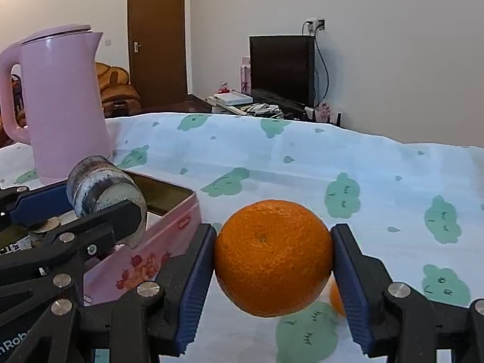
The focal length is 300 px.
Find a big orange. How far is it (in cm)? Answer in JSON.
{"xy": [274, 248], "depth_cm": 9.9}
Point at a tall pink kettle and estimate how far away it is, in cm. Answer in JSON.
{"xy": [66, 123], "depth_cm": 35.5}
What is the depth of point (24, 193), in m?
0.123
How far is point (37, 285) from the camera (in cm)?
7.1
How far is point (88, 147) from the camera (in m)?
0.389
